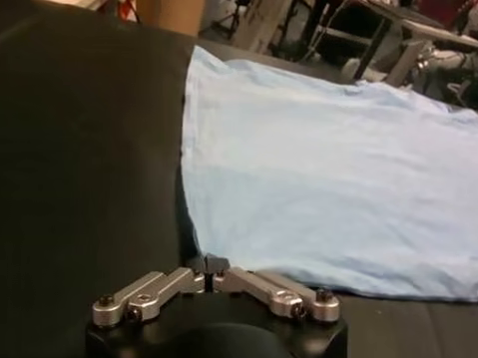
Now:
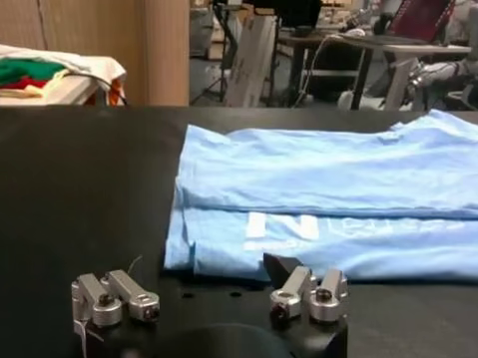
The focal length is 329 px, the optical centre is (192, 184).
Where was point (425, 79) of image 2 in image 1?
[430, 64]
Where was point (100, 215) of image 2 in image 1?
[114, 120]
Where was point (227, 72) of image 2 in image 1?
[242, 8]
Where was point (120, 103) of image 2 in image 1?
[131, 17]
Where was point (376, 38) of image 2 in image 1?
[399, 10]
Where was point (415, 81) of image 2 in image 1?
[421, 64]
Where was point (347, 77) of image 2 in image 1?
[360, 44]
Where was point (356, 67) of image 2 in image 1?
[371, 35]
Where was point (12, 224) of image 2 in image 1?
[38, 112]
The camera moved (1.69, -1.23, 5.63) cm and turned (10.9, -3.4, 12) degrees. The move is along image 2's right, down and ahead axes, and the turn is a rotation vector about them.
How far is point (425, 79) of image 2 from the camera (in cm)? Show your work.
Match in image 1: (430, 64)
Lens distortion: small
Without the rotation = (430, 64) rotated by (-10.9, 3.4, -12) degrees = (421, 80)
Parallax in x = 421 - 425 = -4 px, too small to triangulate
Depth ≈ 179.3 cm
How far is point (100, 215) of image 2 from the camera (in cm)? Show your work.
Match in image 1: (114, 120)
Lens distortion: small
Without the rotation = (114, 120) rotated by (-10.9, 3.4, -12) degrees = (130, 198)
Parallax in x = 130 - 100 = 30 px
Pixels from centre = 130 - 192 = -62 px
Depth = (focal length · move right - pixels from centre · move ahead) / parallax = (329 · 1.69 - (-62) · 5.63) / 30 = (556.01 - (-349.06)) / 30 = 905.07 / 30 = 30.2 cm
